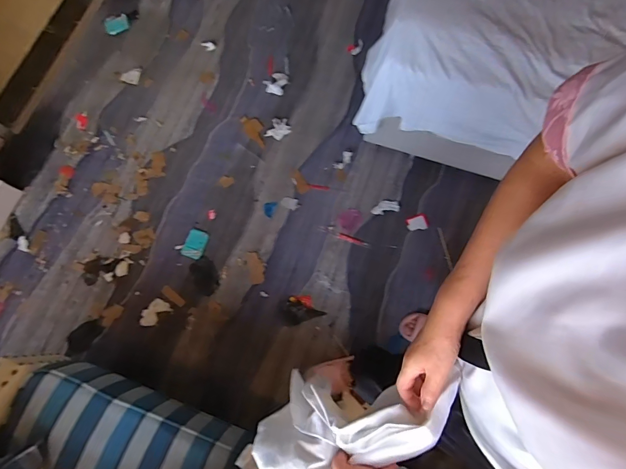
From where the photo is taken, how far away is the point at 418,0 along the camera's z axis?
1132 millimetres

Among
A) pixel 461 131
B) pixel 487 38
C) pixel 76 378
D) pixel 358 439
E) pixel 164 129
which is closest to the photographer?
pixel 358 439

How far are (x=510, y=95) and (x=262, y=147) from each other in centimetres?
88.2

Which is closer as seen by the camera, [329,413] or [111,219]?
[329,413]

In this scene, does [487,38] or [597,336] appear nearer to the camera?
[597,336]

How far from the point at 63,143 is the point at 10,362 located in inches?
37.30

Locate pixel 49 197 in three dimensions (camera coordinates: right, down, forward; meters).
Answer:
(-1.026, -0.144, 1.438)

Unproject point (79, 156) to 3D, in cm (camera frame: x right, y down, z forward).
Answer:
(-94.0, -31.4, 148.5)

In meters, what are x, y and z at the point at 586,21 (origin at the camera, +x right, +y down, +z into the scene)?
(0.751, -0.587, 1.014)

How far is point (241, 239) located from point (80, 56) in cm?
111.5

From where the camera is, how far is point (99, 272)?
1345 mm

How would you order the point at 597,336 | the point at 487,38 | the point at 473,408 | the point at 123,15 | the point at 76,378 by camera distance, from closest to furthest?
the point at 597,336, the point at 473,408, the point at 76,378, the point at 487,38, the point at 123,15

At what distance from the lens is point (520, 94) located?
3.330ft

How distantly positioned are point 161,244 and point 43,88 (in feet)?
3.016

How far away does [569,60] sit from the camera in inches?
39.40

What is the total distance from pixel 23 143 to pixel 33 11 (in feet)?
1.987

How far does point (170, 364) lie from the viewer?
1.216 meters

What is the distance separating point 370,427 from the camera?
1.627ft

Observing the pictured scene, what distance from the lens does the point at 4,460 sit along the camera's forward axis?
2.600ft

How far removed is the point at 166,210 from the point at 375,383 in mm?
1007

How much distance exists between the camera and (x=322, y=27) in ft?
5.134

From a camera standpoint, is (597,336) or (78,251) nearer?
(597,336)

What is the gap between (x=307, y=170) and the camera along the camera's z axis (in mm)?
1444
